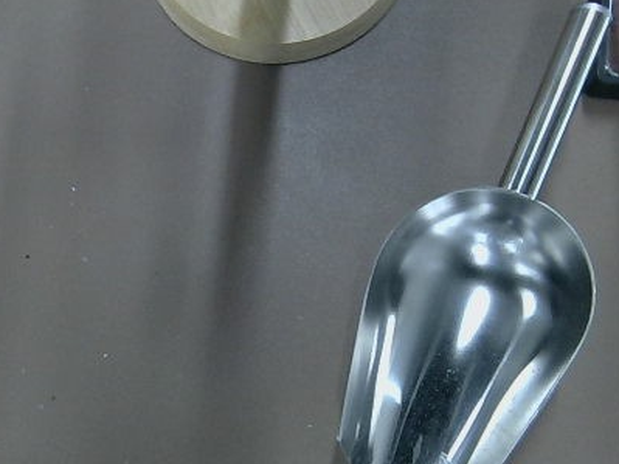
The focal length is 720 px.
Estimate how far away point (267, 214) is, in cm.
37.5
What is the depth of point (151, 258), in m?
0.375
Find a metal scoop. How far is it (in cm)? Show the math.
Pixel: (480, 300)
Edges: (425, 207), (591, 306)
Apparent size = √((591 − 425)² + (306 − 207)²) = 193 px
Actual size ≈ 8.4 cm
Distance = focal length × actual size ÷ apparent size = 720 × 8.4 ÷ 193 = 31.3 cm
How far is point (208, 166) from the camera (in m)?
0.382
